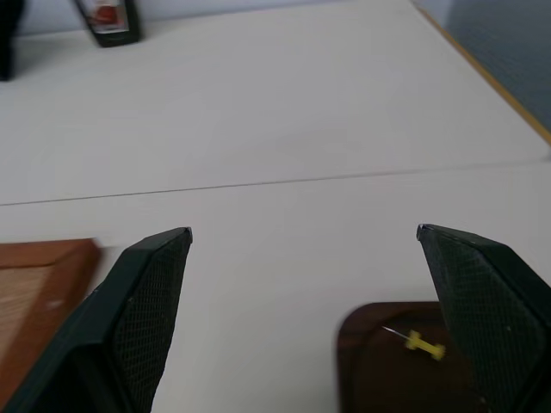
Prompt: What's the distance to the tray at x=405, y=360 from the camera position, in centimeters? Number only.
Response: 14.6

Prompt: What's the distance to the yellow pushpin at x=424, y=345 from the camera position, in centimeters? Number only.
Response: 14.9

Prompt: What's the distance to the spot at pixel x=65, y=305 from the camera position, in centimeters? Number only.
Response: 17.4

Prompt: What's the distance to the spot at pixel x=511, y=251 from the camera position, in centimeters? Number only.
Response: 7.3

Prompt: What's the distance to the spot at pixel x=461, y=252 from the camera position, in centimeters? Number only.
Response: 8.0

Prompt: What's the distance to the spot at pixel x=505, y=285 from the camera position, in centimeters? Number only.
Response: 6.5

